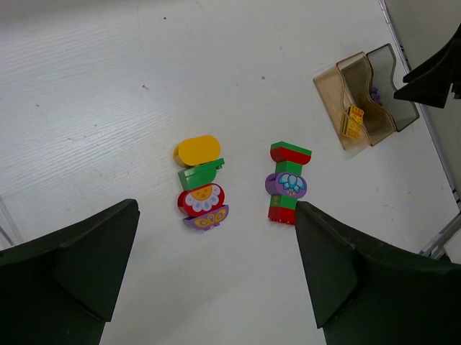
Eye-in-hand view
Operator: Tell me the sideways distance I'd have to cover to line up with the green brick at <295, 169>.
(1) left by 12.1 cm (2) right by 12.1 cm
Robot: 2
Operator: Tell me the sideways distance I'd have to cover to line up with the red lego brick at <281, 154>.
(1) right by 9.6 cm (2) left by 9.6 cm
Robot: 1
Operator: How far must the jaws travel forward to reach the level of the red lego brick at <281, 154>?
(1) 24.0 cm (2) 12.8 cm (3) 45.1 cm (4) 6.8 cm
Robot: 1
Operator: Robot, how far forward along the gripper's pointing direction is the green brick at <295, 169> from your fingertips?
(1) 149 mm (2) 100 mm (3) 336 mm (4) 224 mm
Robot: 4
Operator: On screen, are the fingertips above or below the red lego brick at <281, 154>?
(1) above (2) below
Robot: 2
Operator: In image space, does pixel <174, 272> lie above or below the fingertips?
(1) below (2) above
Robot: 1
